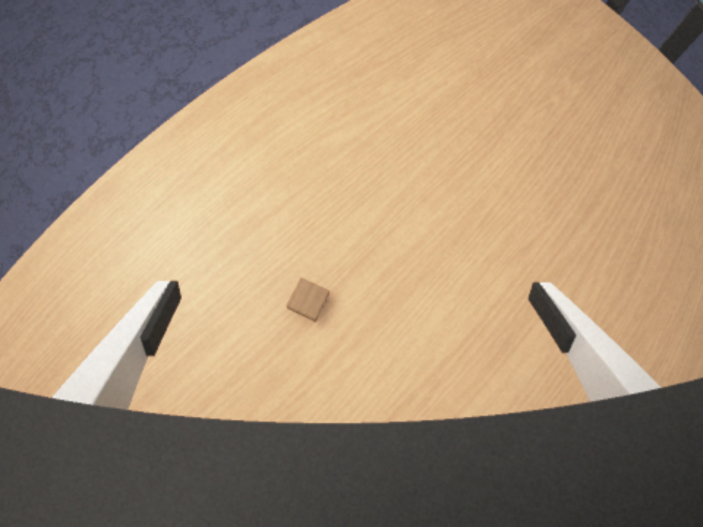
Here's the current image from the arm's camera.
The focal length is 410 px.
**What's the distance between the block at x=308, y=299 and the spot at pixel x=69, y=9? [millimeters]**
2513

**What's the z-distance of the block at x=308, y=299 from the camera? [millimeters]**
349

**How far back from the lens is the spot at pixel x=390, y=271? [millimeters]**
377

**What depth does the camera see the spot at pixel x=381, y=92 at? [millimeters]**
434

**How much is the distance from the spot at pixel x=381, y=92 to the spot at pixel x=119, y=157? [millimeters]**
1336

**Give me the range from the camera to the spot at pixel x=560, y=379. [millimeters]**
359

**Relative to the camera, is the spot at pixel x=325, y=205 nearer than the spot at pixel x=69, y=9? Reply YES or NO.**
YES.

